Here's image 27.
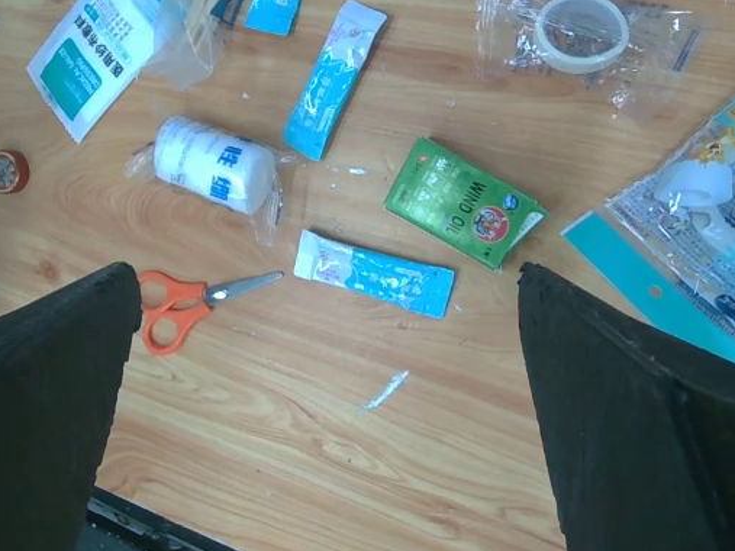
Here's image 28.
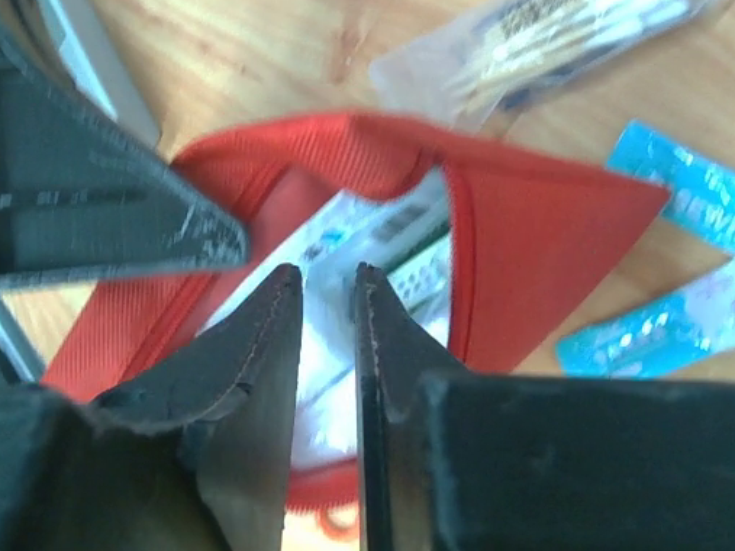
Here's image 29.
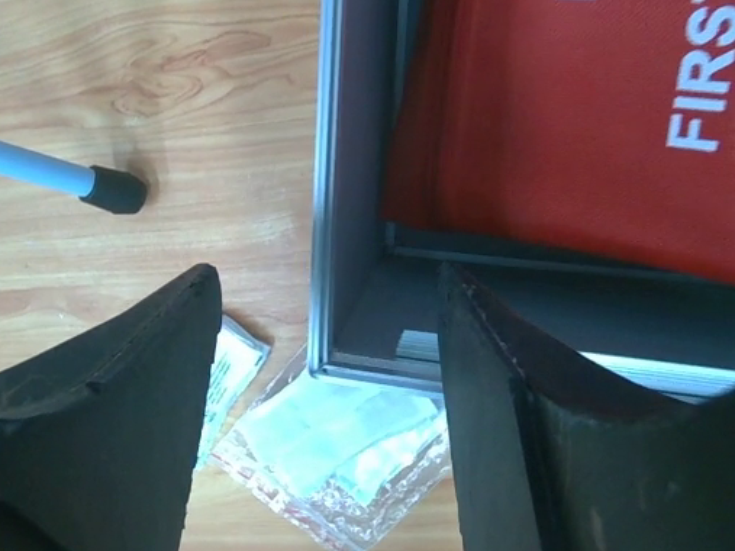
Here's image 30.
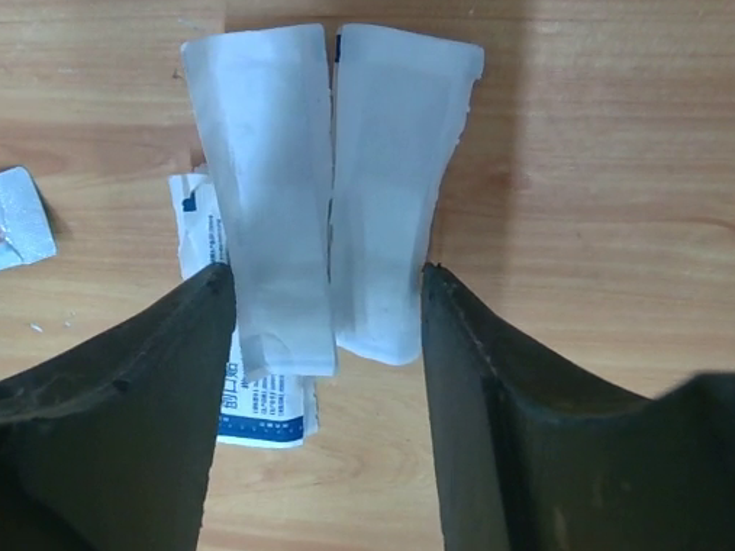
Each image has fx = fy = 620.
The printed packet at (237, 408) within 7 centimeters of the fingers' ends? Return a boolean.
true
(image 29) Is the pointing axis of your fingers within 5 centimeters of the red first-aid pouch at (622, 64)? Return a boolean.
false
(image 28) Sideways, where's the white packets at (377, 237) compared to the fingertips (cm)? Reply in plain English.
1.5 centimeters to the right.
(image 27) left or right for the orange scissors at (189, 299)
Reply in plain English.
From what I can see, left.
